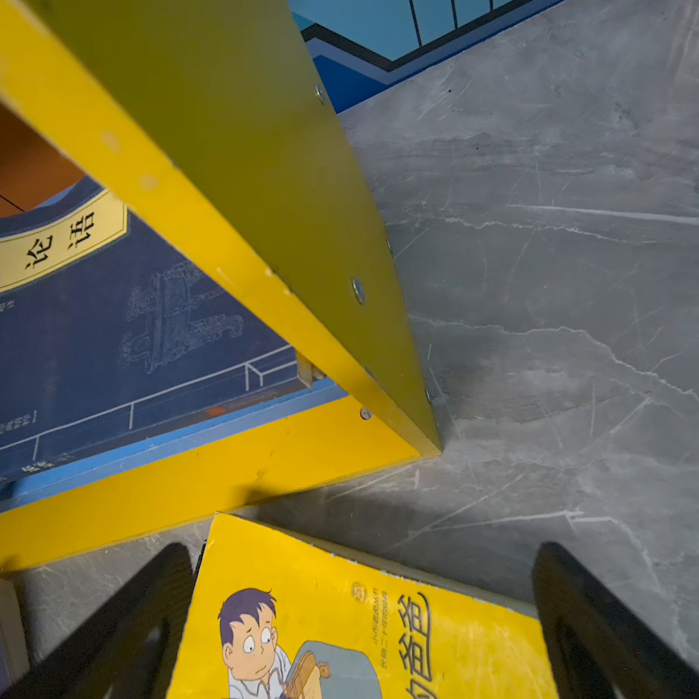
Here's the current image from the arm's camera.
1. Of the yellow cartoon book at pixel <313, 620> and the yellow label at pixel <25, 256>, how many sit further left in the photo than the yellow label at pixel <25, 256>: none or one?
None.
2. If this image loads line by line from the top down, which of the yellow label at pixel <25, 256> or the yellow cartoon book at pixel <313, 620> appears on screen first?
The yellow label.
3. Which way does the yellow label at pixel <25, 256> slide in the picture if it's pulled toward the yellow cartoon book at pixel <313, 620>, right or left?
Right.
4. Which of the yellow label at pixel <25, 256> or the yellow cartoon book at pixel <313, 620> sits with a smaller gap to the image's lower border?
The yellow cartoon book.
